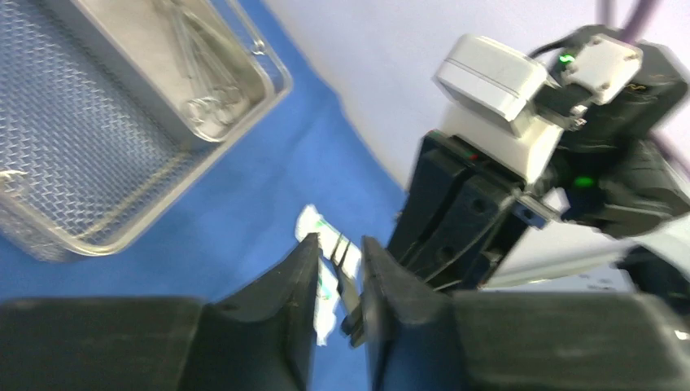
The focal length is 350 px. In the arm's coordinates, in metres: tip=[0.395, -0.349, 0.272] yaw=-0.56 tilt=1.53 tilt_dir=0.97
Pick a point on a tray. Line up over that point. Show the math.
Tray: at (106, 151)
Going straight down, the gripper lands at: (112, 341)
Gap right in the picture ~ -0.068 m
Gap up in the picture ~ 0.152 m
Picture right, in the arm's axes = (cos(yaw), sin(yaw)) = (cos(-0.56), sin(-0.56)) = (0.847, -0.531)
Picture up, in the arm's axes = (-sin(yaw), cos(yaw)) = (0.531, 0.847)
Move = gap right * picture right + gap up * picture up = -0.068 * (0.847, -0.531) + 0.152 * (0.531, 0.847) = (0.023, 0.165) m
Target = tip + move = (0.395, -0.349) + (0.023, 0.165) = (0.418, -0.184) m
Length of the move = sqrt(0.023**2 + 0.165**2) = 0.167 m
Lined up before moving (within 0.02 m)? 0.167 >= 0.02, so no
